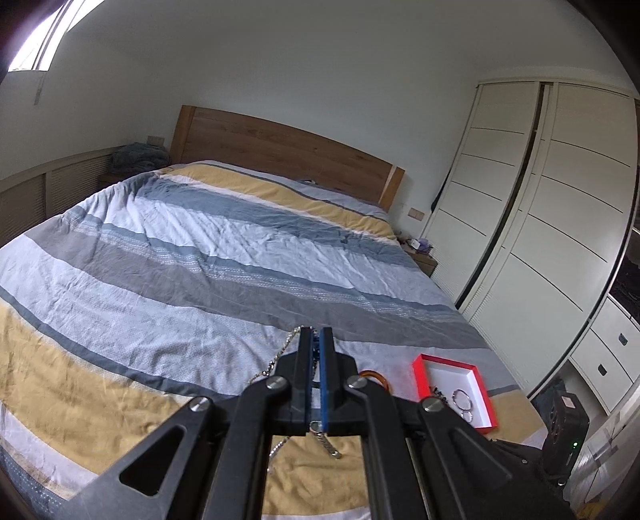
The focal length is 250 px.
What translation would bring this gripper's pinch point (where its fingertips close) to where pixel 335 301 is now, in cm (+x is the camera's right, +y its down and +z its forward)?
(5.5, 5.5, 56.4)

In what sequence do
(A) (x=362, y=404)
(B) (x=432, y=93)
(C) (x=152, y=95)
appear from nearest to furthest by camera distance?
(A) (x=362, y=404) → (C) (x=152, y=95) → (B) (x=432, y=93)

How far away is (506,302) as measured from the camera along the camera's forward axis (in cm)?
122.5

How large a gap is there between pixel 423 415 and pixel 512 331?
1.618 m

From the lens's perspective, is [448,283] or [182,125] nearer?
[182,125]

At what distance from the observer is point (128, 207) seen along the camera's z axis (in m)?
0.727

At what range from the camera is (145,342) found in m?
0.336

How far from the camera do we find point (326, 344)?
11.1 cm

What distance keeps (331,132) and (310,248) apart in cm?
121.0

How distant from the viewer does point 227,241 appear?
2.563 feet

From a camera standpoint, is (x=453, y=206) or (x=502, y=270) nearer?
(x=502, y=270)

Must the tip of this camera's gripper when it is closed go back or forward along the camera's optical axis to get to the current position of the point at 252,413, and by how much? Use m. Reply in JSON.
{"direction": "back", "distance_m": 0.066}

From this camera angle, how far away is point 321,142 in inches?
66.25

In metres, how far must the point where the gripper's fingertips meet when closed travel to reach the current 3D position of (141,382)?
0.334

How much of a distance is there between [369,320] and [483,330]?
1.245 meters

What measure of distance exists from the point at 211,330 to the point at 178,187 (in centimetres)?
101.3

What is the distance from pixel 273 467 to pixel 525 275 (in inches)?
64.10

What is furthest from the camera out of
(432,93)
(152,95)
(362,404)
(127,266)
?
(432,93)

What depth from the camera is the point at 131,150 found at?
4.205ft

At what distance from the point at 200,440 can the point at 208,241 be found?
758mm

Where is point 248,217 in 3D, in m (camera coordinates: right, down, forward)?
(-0.299, -0.228, 1.031)

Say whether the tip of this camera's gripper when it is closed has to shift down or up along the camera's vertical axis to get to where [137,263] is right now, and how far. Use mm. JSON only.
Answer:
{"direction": "up", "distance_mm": 49}

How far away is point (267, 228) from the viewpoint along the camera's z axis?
0.980 m

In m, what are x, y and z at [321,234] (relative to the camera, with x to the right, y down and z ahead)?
(0.023, -0.167, 1.169)

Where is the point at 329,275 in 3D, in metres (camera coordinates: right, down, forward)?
(0.041, 0.019, 0.828)

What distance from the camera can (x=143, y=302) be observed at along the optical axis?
0.410 metres

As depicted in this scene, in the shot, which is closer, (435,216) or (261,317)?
(261,317)
